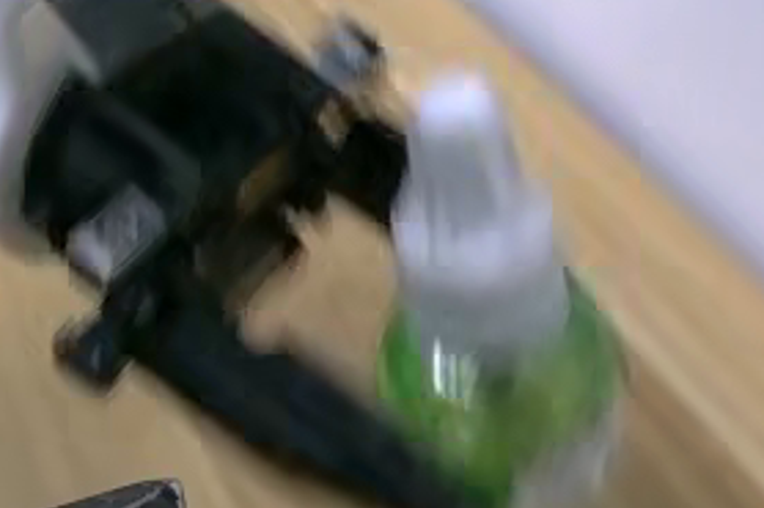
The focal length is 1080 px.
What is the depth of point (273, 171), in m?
0.194
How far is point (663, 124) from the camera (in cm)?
37.9
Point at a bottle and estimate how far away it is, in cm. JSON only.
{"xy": [498, 355], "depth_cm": 18.8}
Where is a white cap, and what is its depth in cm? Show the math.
Location: (474, 232)
Edge pixels: (394, 226), (549, 204)
Size in the image = √((549 − 394)² + (226 − 204)²) = 157 px
Actual size ≈ 2.7 cm
Depth = focal length × actual size ÷ size in the image = 1080 × 2.7 ÷ 157 = 18.6 cm
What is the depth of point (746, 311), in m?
0.362
